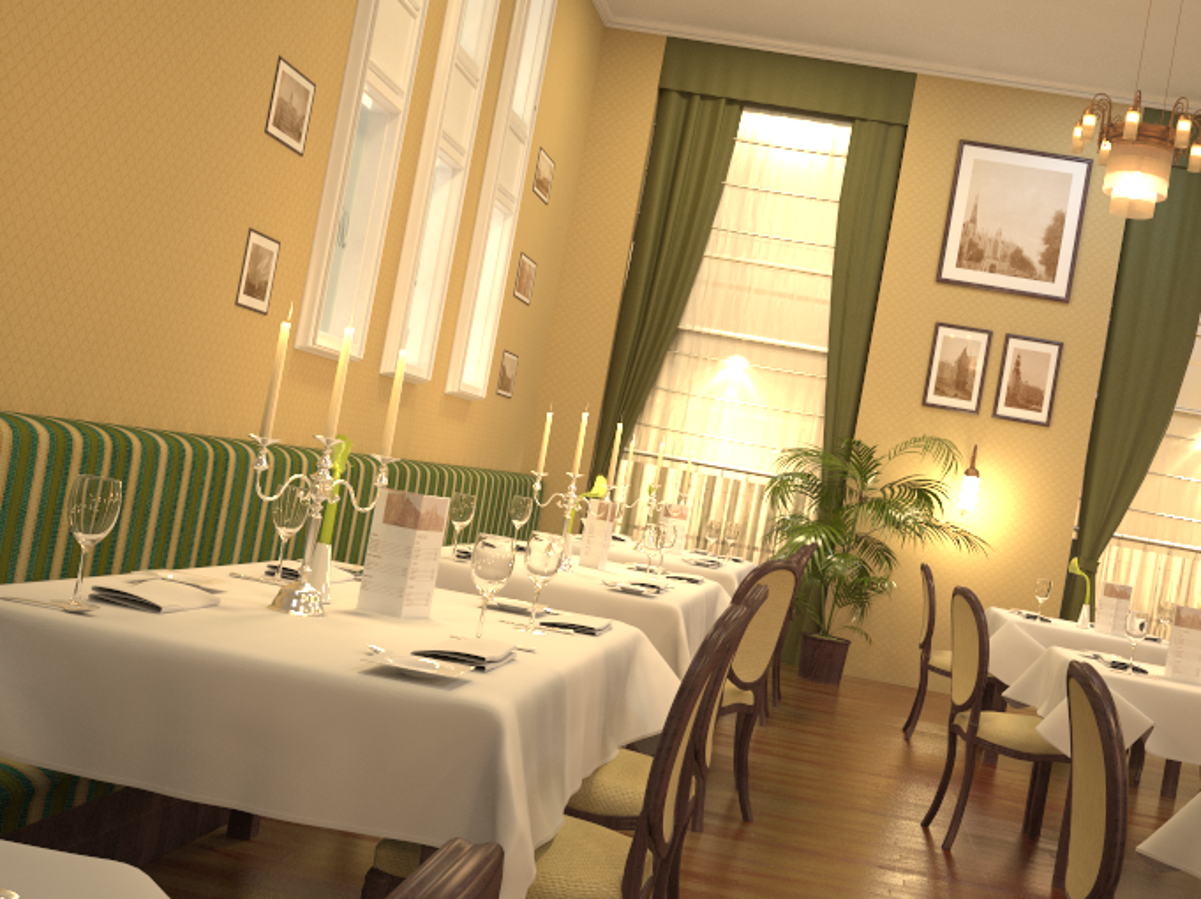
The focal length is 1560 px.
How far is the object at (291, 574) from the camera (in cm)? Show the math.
Edges: (262, 571), (361, 575)
Real span ≈ 25.0 cm
Span in the image = √((361 − 262)² + (575 − 571)²) = 99 px
Depth = focal length × real span ÷ span in the image = 1560 × 25.0 ÷ 99 = 393.9 cm
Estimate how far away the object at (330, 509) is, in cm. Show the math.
Edges: (343, 435), (321, 601)
Real span ≈ 37.7 cm
Span in the image = √((343 − 321)² + (601 − 435)²) = 167 px
Depth = focal length × real span ÷ span in the image = 1560 × 37.7 ÷ 167 = 352.2 cm
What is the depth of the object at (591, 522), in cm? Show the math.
Edges: (599, 476), (585, 565)
Real span ≈ 35.1 cm
Span in the image = √((599 − 585)² + (565 − 476)²) = 90 px
Depth = focal length × real span ÷ span in the image = 1560 × 35.1 ÷ 90 = 608.4 cm
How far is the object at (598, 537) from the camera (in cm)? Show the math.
Edges: (602, 498), (591, 568)
Real span ≈ 28.6 cm
Span in the image = √((602 − 591)² + (568 − 498)²) = 71 px
Depth = focal length × real span ÷ span in the image = 1560 × 28.6 ÷ 71 = 628.4 cm
